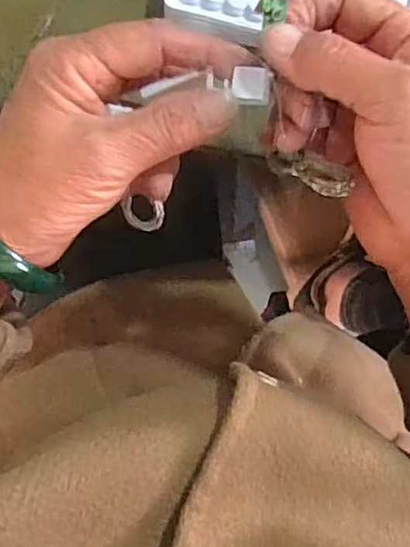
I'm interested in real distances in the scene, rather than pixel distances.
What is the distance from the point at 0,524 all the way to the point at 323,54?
0.193 metres

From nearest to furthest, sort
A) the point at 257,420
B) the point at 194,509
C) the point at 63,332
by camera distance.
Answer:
the point at 194,509 < the point at 257,420 < the point at 63,332

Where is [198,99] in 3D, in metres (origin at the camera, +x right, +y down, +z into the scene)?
(-0.002, -0.070, 0.246)

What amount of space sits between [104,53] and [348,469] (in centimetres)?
19.0

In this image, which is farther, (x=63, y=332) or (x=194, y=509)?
(x=63, y=332)

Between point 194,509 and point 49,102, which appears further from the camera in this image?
point 49,102

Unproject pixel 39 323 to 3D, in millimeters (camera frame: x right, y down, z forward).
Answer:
(-128, 39, 474)

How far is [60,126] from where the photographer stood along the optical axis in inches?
9.26

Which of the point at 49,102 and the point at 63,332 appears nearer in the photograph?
the point at 49,102

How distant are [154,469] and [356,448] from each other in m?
0.084

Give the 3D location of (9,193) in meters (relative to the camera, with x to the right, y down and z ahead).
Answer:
(-0.074, -0.030, 0.236)

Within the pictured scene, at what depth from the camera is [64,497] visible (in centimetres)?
19.8

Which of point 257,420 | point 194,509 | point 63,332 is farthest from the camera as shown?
point 63,332

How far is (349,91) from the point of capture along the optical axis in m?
0.218

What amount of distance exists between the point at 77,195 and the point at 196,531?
131 millimetres

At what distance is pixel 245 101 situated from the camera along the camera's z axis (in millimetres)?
247

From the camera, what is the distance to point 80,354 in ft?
1.306

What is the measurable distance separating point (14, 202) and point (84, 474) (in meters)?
0.104

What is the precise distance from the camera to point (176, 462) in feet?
0.719

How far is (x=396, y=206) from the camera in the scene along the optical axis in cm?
23.1

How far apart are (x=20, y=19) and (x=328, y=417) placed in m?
0.267

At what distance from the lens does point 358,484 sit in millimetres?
236

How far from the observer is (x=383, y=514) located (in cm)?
23.4
